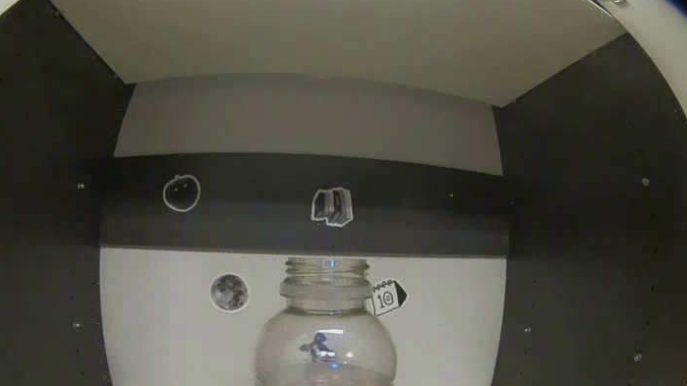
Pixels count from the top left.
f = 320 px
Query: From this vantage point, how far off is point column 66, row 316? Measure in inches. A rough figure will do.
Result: around 7 in
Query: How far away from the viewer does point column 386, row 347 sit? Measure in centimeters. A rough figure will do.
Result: around 11 cm
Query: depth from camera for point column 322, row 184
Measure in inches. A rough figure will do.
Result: around 13 in
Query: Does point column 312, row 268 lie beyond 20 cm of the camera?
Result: no
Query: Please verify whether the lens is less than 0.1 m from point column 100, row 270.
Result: no
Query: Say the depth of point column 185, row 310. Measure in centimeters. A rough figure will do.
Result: around 27 cm
